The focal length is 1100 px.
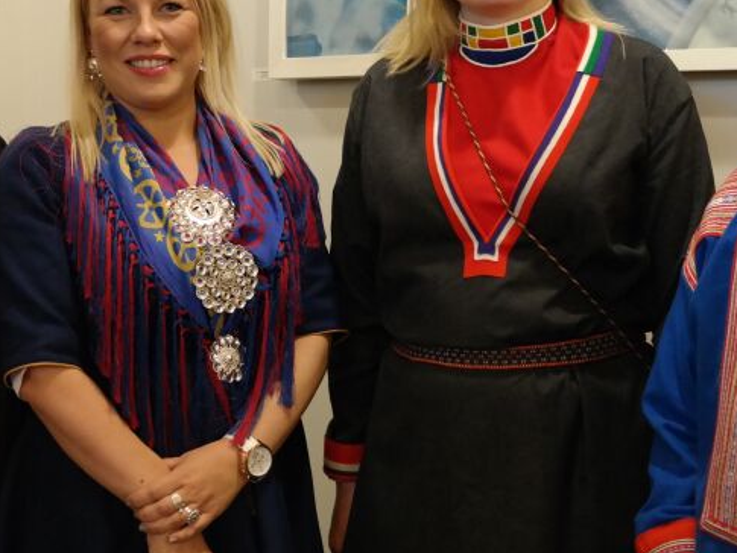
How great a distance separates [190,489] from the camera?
1531 millimetres

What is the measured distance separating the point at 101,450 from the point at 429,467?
46cm

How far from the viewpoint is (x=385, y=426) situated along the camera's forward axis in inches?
65.0

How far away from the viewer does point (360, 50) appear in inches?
90.7

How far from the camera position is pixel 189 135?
170 cm

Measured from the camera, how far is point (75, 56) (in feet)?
5.47

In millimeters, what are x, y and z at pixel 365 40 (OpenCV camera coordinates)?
(-7, -495, 2298)

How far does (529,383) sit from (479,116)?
40 centimetres

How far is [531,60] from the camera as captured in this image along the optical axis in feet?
5.30

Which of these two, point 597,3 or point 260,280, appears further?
point 597,3

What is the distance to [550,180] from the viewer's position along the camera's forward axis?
154 centimetres

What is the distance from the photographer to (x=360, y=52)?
90.7 inches

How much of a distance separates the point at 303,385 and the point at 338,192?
329 millimetres

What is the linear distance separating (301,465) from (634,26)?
967mm

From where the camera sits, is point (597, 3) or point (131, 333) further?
point (597, 3)

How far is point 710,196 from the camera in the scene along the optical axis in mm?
1572

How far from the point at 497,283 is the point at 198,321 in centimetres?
43

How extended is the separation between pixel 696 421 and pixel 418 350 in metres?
0.44

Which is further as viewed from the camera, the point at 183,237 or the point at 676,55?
the point at 676,55

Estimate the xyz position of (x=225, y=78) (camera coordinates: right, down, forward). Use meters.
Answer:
(-0.22, -0.31, 1.72)

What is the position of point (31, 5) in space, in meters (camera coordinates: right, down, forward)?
(-0.89, -0.72, 2.89)
